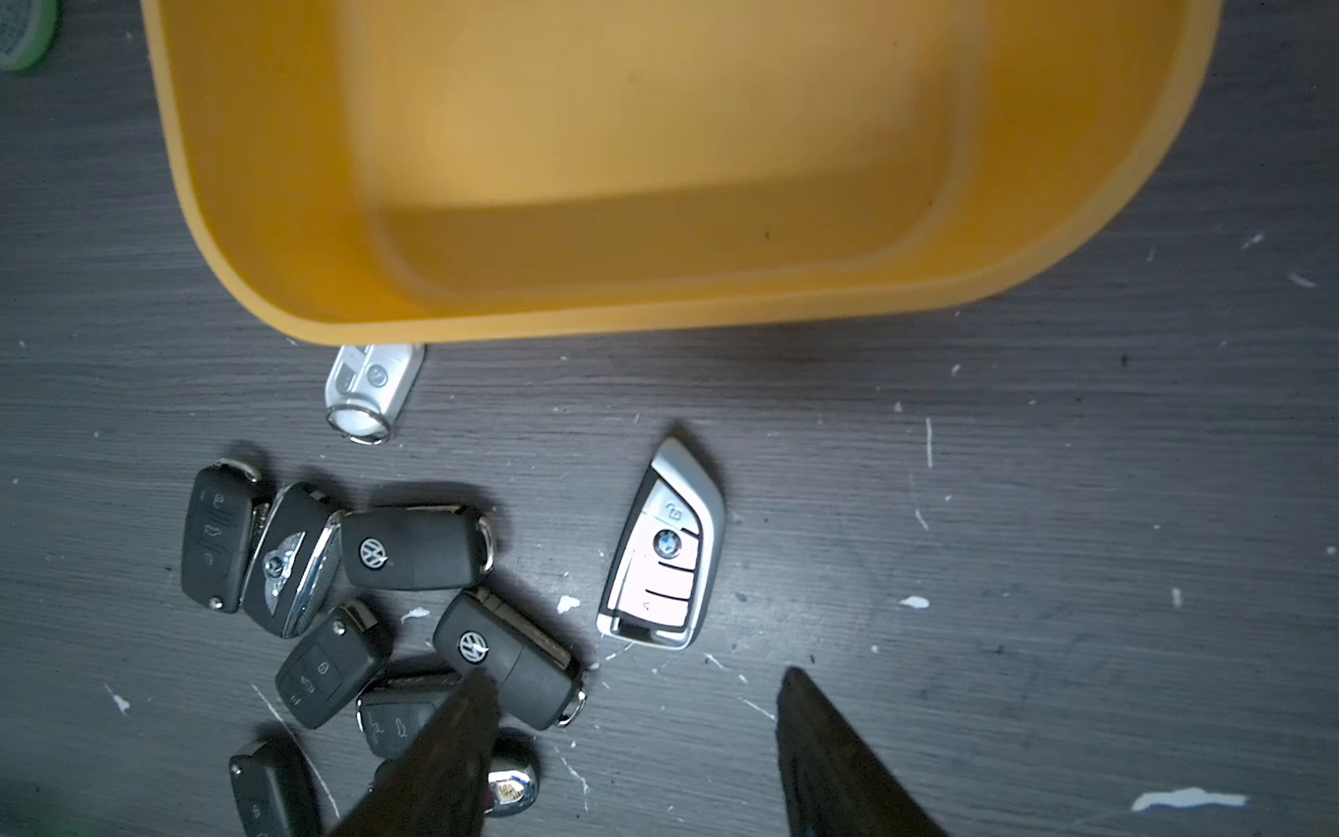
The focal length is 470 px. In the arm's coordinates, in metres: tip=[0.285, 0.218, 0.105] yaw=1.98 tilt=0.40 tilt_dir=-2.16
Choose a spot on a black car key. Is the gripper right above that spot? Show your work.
Black car key: at (337, 658)
Going straight down, the gripper lands at: (701, 539)
Error right in the picture ~ -0.160 m
Error up in the picture ~ -0.064 m
Picture right, in the arm's axes = (cos(yaw), sin(yaw)) = (cos(1.98), sin(1.98)) = (-0.398, 0.917)
Picture up, in the arm's axes = (-sin(yaw), cos(yaw)) = (-0.917, -0.398)
Move = error right * picture right + error up * picture up = -0.160 * (-0.398, 0.917) + (-0.064) * (-0.917, -0.398) = (0.122, -0.121) m
Target = tip + move = (0.285, 0.218) + (0.122, -0.121) = (0.407, 0.097) m
Distance to move = sqrt(0.122**2 + (-0.121)**2) = 0.172 m
Lined up (within 0.02 m)? 0.172 >= 0.02, so no
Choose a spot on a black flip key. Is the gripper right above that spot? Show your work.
Black flip key: at (230, 501)
Going straight down, the gripper lands at: (701, 539)
Error right in the picture ~ -0.214 m
Error up in the picture ~ -0.001 m
Picture right, in the arm's axes = (cos(yaw), sin(yaw)) = (cos(1.98), sin(1.98)) = (-0.398, 0.917)
Picture up, in the arm's axes = (-sin(yaw), cos(yaw)) = (-0.917, -0.398)
Move = error right * picture right + error up * picture up = -0.214 * (-0.398, 0.917) + (-0.001) * (-0.917, -0.398) = (0.086, -0.196) m
Target = tip + move = (0.285, 0.218) + (0.086, -0.196) = (0.371, 0.022) m
Distance to move = sqrt(0.086**2 + (-0.196)**2) = 0.214 m
Lined up (within 0.02 m)? 0.214 >= 0.02, so no
